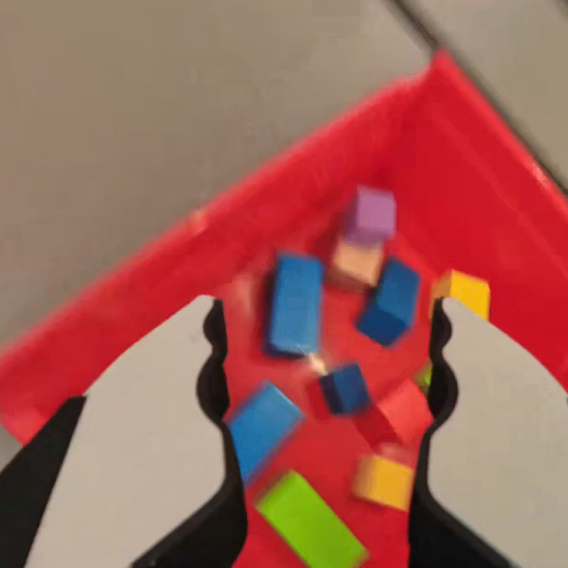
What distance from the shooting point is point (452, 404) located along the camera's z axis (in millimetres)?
85

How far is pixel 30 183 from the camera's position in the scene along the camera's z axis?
0.309 m

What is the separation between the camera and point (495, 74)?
43.0cm

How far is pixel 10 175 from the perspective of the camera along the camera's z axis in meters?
0.308

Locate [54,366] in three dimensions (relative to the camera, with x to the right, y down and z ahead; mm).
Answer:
(-98, 39, 215)

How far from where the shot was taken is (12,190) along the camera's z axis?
30.5 centimetres

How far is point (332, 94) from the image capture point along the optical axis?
0.381m

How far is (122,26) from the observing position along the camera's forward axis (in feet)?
1.164

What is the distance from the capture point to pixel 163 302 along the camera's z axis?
0.823 ft

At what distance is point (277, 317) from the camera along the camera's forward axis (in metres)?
0.283
